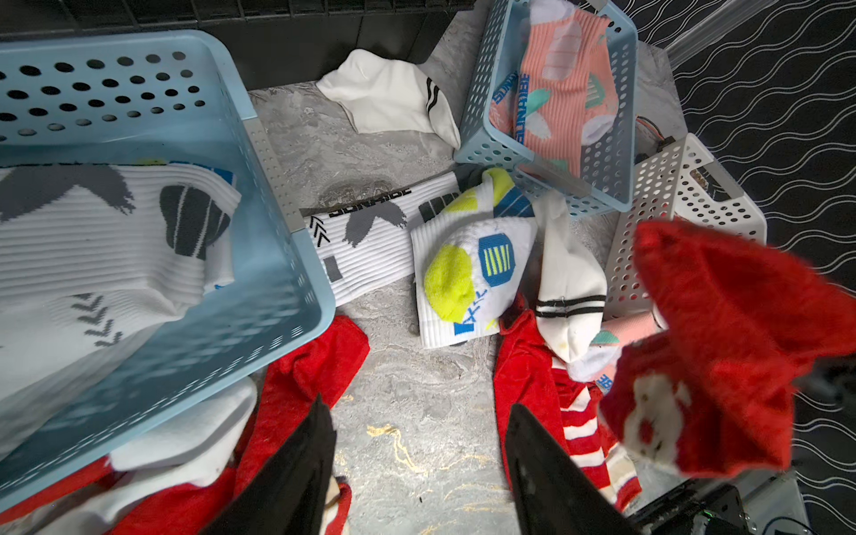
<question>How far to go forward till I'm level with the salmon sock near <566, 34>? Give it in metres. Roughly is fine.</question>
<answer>~0.37 metres</answer>
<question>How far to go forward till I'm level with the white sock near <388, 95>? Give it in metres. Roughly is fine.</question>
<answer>~0.31 metres</answer>
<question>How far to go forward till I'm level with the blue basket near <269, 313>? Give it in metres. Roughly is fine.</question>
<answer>~0.14 metres</answer>
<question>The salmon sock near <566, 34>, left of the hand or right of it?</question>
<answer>Right</answer>
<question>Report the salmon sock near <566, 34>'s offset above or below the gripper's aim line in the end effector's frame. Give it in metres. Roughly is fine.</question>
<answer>0.15 metres up</answer>
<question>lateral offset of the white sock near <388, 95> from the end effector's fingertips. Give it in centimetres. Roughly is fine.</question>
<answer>4 centimetres left</answer>
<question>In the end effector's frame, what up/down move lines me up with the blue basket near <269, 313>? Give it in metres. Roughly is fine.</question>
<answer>0.07 metres down</answer>
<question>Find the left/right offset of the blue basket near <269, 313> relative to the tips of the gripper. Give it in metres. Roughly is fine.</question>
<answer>0.13 metres left</answer>
